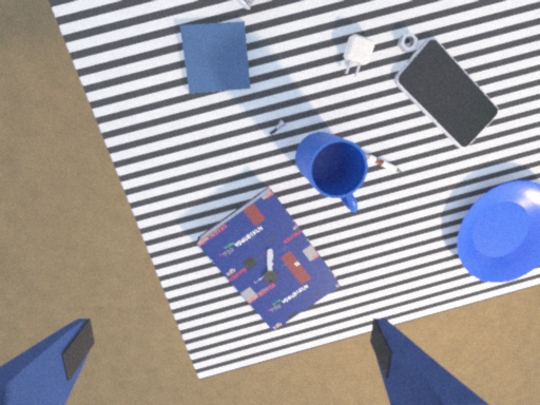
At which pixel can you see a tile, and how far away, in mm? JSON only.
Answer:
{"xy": [215, 56], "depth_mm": 415}

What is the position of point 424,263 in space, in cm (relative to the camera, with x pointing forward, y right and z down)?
(53.3, 24.0, 9.4)

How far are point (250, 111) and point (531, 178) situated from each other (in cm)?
42.7

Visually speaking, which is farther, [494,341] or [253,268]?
[494,341]

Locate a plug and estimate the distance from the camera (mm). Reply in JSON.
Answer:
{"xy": [358, 51], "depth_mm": 417}

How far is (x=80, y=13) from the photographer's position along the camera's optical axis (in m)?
0.394

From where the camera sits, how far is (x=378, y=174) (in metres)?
0.485

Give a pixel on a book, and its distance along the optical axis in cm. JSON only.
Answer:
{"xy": [249, 259], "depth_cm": 47.6}

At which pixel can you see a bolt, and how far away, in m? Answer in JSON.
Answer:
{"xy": [277, 127], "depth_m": 0.445}

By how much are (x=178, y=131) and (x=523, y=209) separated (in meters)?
0.517

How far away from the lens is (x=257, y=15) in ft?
1.353

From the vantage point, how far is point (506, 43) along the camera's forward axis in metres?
0.450

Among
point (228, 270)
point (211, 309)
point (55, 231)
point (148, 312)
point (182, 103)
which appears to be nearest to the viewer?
point (182, 103)

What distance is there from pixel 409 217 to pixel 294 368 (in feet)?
4.216

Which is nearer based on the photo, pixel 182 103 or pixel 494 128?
pixel 182 103

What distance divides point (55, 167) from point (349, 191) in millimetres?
1183

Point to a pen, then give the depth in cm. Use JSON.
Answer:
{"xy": [382, 162], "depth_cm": 47.2}

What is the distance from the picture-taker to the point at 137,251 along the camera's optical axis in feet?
4.358

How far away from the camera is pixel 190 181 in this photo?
0.462 m

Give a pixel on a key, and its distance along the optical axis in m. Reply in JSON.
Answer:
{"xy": [270, 271], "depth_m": 0.481}

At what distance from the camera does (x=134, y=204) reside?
46.3 cm

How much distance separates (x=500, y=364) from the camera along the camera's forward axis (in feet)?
5.486

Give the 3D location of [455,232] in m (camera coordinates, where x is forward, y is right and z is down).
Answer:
(0.523, 0.283, 0.046)
